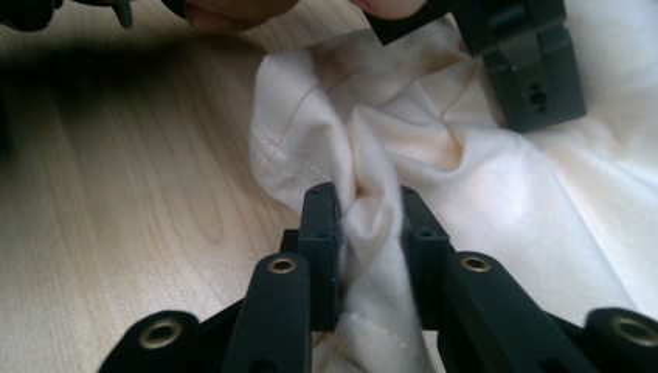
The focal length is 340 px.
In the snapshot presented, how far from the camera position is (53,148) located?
0.412 feet

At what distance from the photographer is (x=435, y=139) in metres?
0.109

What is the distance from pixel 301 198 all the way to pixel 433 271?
1.69 inches

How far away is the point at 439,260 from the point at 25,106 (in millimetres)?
163

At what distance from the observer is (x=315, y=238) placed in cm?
7.5

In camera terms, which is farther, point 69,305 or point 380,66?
point 380,66

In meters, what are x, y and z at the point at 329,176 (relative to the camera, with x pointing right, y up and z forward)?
(0.001, 0.003, 0.101)

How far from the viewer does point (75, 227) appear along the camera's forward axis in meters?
0.113

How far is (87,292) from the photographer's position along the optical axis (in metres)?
0.104

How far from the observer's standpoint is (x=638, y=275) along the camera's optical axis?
0.294 feet

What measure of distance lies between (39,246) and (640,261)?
0.590ft

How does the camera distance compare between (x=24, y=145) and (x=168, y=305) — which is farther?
(x=24, y=145)

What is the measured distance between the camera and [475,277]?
65 mm

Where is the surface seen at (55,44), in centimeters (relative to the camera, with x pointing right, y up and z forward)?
(-12.0, 6.3, 14.7)

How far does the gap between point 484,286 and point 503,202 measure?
0.140ft

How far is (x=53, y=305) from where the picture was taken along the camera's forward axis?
10.2 centimetres

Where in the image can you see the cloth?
(373, 210)

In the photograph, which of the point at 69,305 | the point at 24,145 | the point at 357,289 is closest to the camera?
the point at 357,289
